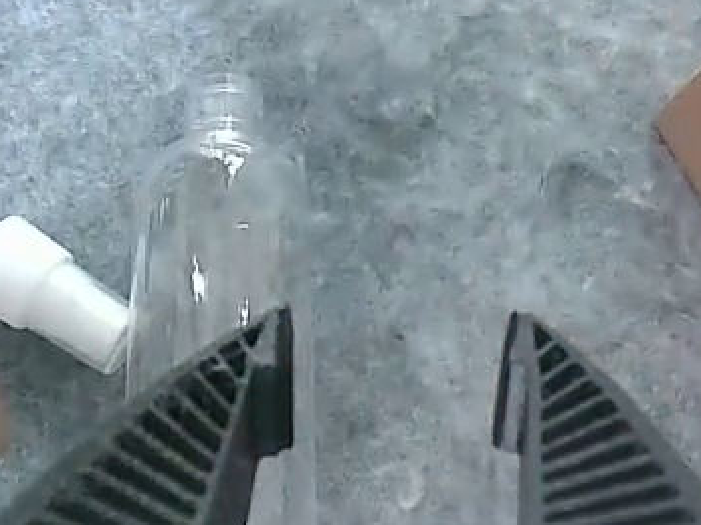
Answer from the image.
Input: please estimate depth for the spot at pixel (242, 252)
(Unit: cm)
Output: Close to 23 centimetres.
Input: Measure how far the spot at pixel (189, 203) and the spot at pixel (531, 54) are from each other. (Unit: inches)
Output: About 4 inches, straight-line.
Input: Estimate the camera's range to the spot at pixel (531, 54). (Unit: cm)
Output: The spot at pixel (531, 54) sits about 25 centimetres away.
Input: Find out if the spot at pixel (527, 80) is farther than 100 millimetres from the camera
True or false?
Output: True
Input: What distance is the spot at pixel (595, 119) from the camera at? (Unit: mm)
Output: Estimated at 248 millimetres.
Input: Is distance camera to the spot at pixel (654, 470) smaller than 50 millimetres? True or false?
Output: False
